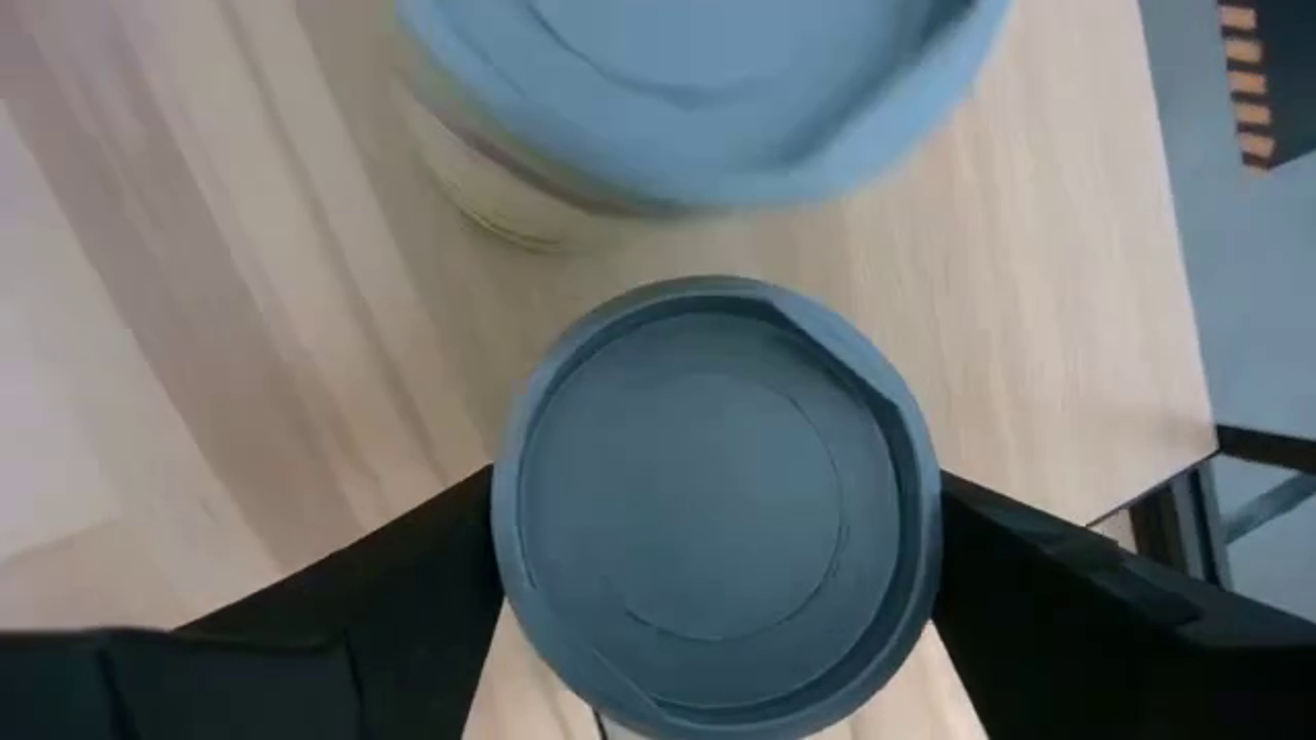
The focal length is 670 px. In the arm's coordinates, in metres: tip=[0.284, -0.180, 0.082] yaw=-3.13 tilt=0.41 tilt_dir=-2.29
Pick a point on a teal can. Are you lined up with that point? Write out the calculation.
Teal can: at (718, 504)
Where the gripper would land: (718, 487)
Gap right in the image: about -0.006 m
Gap up in the image: about 0.001 m
Image right, in the arm's axes = (cos(yaw), sin(yaw)) = (cos(-3.13), sin(-3.13)) = (-1.000, -0.012)
Image up, in the arm's axes = (-sin(yaw), cos(yaw)) = (0.012, -1.000)
Move = gap right * image right + gap up * image up = -0.006 * (-1.000, -0.012) + 0.001 * (0.012, -1.000) = (0.006, -0.001) m
Target = tip + move = (0.284, -0.180) + (0.006, -0.001) = (0.290, -0.181) m
Length of the move = sqrt(0.006^2 + (-0.001)^2) = 0.006 m
Lined up (within 0.02 m)? 0.006 < 0.02, so yes
